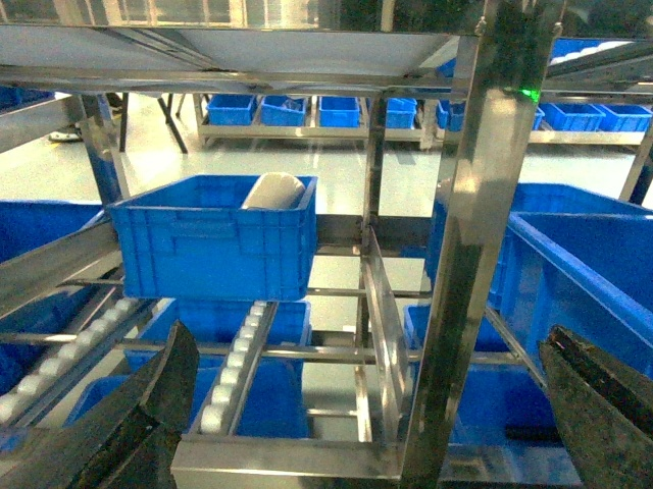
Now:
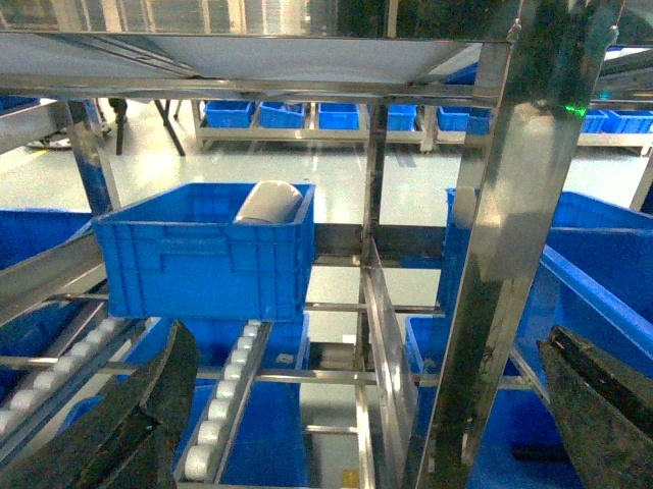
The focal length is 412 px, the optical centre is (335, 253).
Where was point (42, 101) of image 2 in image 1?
[57, 95]
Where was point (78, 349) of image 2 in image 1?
[97, 325]
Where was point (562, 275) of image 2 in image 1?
[545, 252]
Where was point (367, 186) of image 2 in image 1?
[367, 181]
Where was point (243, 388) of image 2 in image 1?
[251, 360]
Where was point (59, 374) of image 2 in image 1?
[81, 345]
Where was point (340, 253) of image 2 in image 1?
[340, 243]
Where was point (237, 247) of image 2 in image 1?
[245, 230]
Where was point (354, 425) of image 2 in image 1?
[354, 409]
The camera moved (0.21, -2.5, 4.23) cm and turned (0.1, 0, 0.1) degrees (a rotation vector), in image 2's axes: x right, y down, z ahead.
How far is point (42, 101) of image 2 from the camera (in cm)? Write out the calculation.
Match in image 1: (57, 95)
Lens distortion: small
Without the rotation = (57, 95) rotated by (-0.1, 0, -0.1) degrees = (57, 96)
Shift in x = 57 - 42 = 15 px
Pixels from centre = 57 - 335 = -278 px
Depth = (focal length * move right - pixels from centre * move ahead) / shift = (412 * 0.21 - (-278) * 4.23) / 15 = (86.52 - (-1175.94)) / 15 = 1262.46 / 15 = 84.2 cm
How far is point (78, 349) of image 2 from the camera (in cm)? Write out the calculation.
Match in image 1: (97, 325)
Lens distortion: small
Without the rotation = (97, 325) rotated by (-0.1, 0, -0.1) degrees = (97, 326)
Shift in y = 326 - 349 = -23 px
Pixels from centre = 326 - 253 = 73 px
Depth = (focal length * move down - pixels from centre * move ahead) / shift = (412 * (-2.5) - 73 * 4.23) / (-23) = (-1030 - 308.79) / (-23) = -1338.79 / (-23) = 58.2 cm
